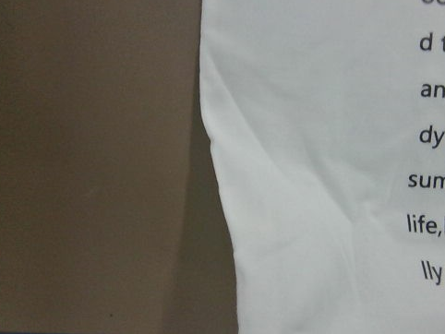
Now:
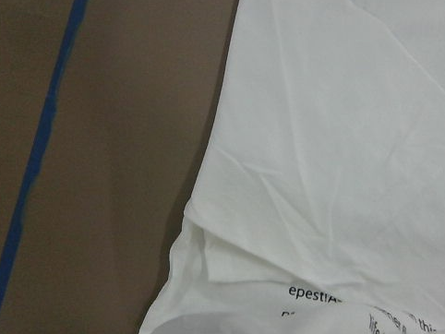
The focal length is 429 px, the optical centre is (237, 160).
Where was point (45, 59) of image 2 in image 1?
out of view
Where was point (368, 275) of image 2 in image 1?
out of view
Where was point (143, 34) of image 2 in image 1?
out of view
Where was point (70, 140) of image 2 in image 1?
out of view
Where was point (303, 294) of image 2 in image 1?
out of view
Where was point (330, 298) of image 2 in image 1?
out of view
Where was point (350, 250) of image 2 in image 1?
out of view
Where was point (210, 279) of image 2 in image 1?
out of view
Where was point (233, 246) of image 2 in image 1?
out of view
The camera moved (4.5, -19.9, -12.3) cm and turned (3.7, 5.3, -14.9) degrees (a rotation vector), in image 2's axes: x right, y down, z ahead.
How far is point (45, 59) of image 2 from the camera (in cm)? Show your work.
In image 1: out of view, so can't triangulate
Estimated depth ≈ 31.0 cm
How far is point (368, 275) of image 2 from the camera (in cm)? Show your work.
In image 1: out of view, so can't triangulate
Estimated depth ≈ 34.4 cm
